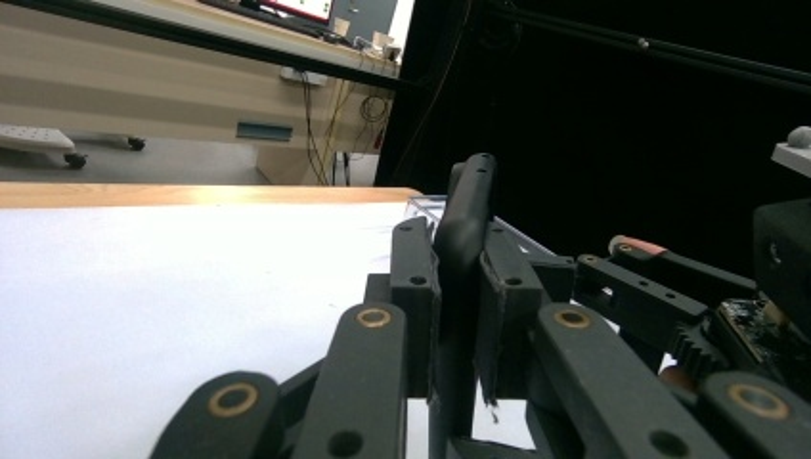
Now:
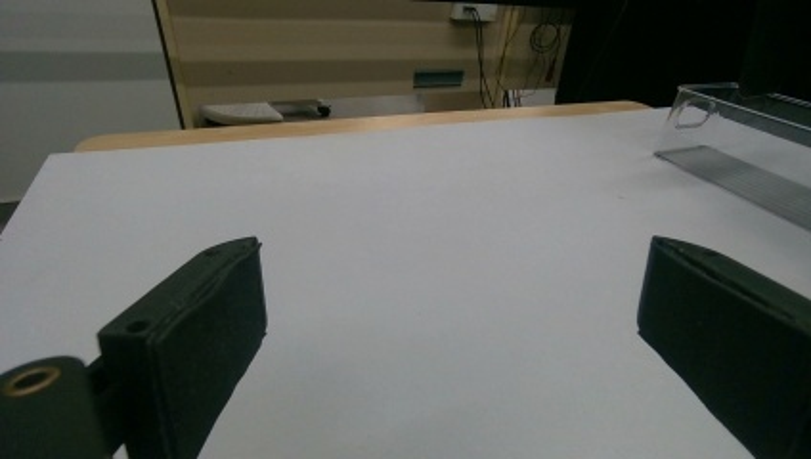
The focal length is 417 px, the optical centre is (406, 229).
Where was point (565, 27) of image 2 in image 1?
[390, 104]
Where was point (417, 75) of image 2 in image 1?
[241, 125]
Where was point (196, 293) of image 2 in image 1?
on the gripper
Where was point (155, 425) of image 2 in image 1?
on the gripper
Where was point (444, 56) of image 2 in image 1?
[272, 110]
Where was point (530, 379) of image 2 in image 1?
out of view
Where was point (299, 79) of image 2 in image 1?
[91, 109]
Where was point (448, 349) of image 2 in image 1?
out of view
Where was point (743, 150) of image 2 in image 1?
hidden
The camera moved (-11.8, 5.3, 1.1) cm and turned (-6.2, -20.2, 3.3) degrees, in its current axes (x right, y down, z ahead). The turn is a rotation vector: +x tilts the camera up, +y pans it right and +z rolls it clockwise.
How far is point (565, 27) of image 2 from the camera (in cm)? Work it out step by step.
In image 1: (390, 104)
Lens distortion: small
Corrected for the turn = (390, 104) rotated by (6.2, 20.2, -3.3) degrees = (535, 42)
Shift in x = 535 - 565 = -30 px
Pixels from centre = 535 - 406 = 129 px
Depth = (focal length × move right - pixels from centre × move ahead) / shift = (417 × (-11.8) - 129 × 1.1) / (-30) = (-4920.6 - 141.9) / (-30) = -5062.5 / (-30) = 168.8 cm
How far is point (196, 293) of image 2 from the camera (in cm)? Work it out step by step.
In image 1: it moves with the camera, so can't triangulate
Estimated depth ≈ 7.0 cm
